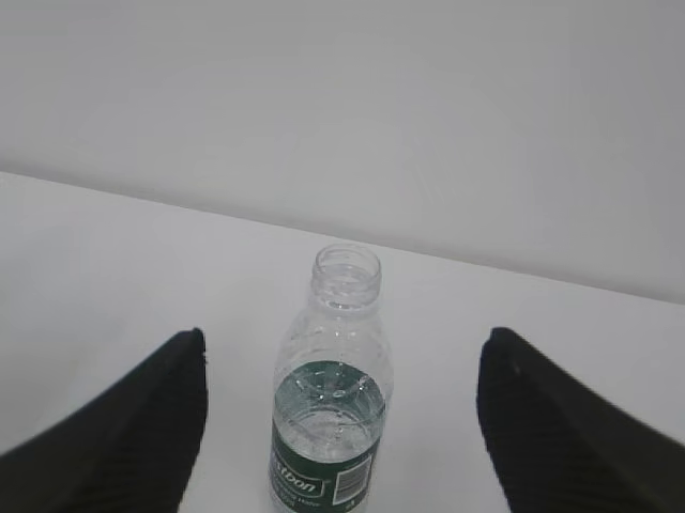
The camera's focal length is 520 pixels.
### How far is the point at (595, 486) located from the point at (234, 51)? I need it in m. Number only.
0.484

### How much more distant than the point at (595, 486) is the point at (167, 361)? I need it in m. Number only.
0.027

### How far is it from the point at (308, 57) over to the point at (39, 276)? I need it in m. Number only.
0.306

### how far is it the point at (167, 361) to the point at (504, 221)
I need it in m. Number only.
0.486

